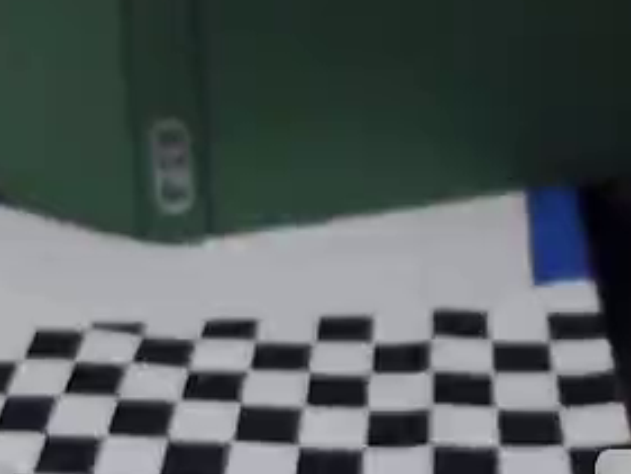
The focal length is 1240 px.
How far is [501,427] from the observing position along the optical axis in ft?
1.231

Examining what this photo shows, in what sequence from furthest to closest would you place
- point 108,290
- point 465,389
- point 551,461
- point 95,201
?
point 95,201 → point 108,290 → point 465,389 → point 551,461

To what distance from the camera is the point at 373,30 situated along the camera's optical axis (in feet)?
1.549

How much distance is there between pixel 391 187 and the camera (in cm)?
50.8

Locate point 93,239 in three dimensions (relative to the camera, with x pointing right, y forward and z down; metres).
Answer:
(-0.092, 0.496, 0.000)

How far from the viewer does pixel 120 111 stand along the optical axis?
46.5cm

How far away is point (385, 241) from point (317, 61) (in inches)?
3.01

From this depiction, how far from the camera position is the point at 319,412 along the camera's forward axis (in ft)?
1.265

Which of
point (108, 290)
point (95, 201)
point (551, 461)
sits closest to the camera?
point (551, 461)

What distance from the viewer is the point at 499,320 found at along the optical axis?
0.434 m

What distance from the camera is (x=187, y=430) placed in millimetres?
377

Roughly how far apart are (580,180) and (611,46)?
2.50 inches

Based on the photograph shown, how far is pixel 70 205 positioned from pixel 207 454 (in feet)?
0.566

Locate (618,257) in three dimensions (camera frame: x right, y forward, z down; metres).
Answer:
(0.126, 0.506, 0.008)

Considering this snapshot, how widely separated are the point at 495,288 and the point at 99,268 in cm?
15.3

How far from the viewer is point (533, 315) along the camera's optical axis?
43.6 cm

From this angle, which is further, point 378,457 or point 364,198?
point 364,198

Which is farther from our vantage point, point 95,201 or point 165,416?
point 95,201

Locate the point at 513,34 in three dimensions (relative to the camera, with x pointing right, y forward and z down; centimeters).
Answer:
(7.9, 49.2, -8.2)

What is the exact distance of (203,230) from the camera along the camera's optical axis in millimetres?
490

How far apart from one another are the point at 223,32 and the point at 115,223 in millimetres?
93

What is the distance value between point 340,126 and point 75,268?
0.391ft

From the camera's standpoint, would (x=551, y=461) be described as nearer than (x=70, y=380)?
Yes
